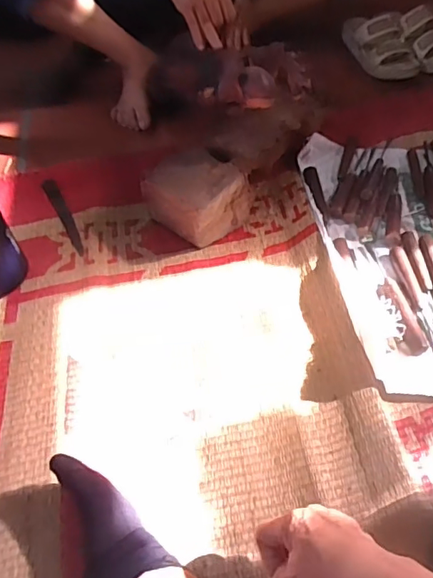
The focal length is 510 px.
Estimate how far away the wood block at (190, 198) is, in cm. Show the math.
Edges: (157, 166), (242, 224)
Real span ≈ 15.8 cm
Span in pixels = sqrt((242 - 157)^2 + (224 - 166)^2) = 103 px
Distance = focal length * real span / span in pixels = 510 * 15.8 / 103 = 78.2 cm
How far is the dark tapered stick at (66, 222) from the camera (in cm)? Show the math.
Edges: (46, 179), (84, 255)
Real span ≈ 13.7 cm
Span in pixels = sqrt((84 - 46)^2 + (255 - 179)^2) = 85 px
Distance = focal length * real span / span in pixels = 510 * 13.7 / 85 = 82.2 cm
